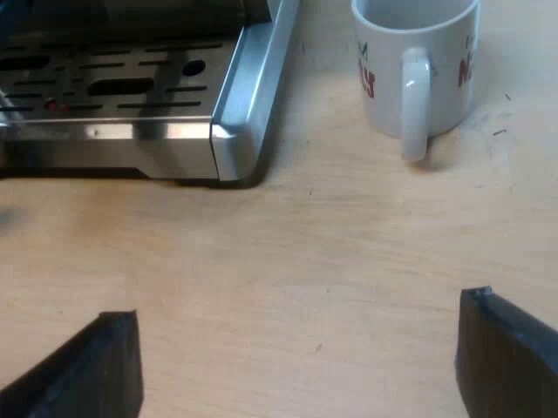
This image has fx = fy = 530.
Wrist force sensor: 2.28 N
How far off is the white mug seen at 436,61 from whoever took this picture in millimeters? Leave out the unit.
Answer:
337
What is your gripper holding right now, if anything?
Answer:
Nothing, it's empty
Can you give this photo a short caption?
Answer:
Mug beside a metal appliance
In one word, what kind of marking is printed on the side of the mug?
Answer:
Lettering
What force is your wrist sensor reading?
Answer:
My wrist force sensor reads 2.28 N.
Which is at less depth: point 422,370 or point 311,152?
Answer:
point 422,370
